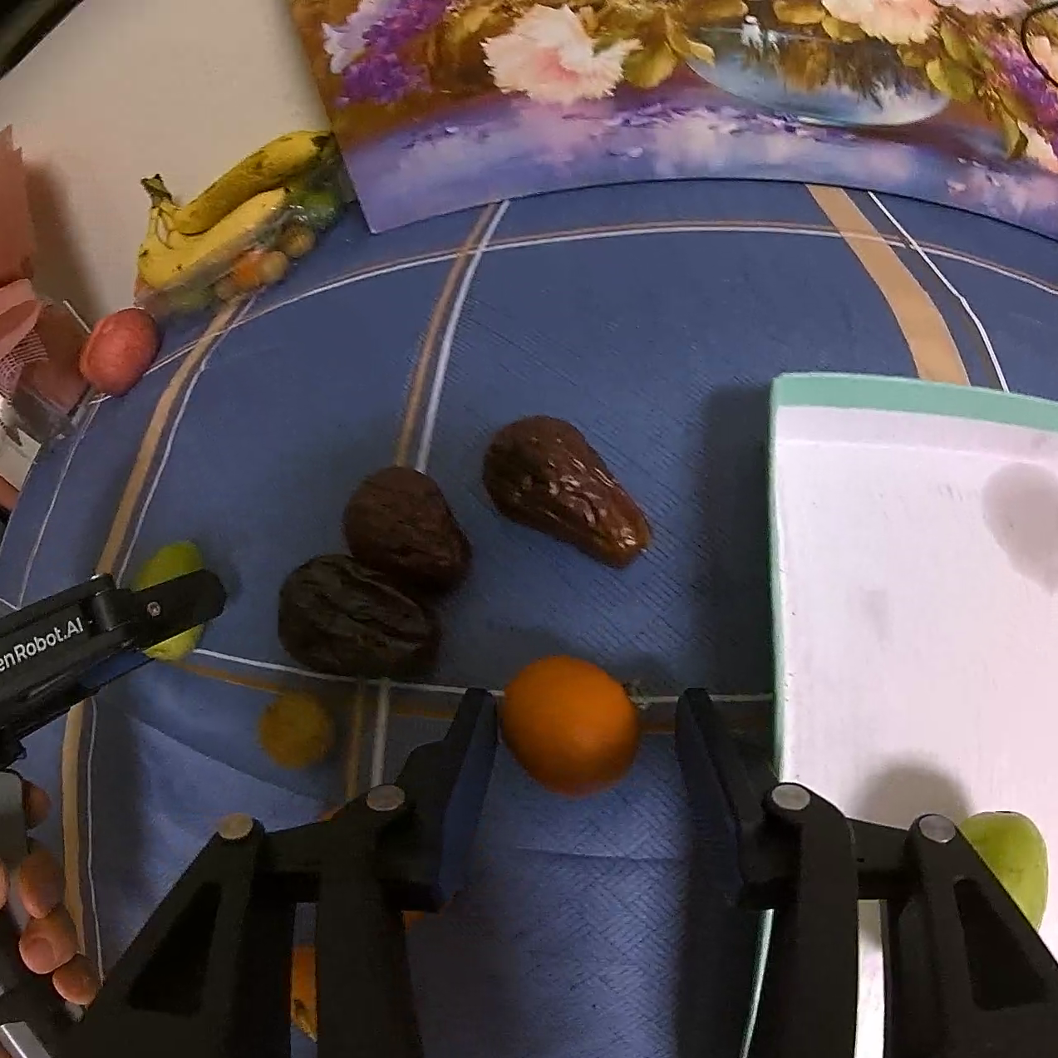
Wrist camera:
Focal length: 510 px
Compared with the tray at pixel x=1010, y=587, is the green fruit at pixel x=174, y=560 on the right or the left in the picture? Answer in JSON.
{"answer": "left"}
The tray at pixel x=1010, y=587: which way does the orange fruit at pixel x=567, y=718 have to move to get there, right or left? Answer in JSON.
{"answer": "right"}
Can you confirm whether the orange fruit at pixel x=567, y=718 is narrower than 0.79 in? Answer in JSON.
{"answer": false}
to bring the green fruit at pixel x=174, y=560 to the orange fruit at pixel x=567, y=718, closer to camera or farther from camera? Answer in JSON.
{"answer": "closer"}
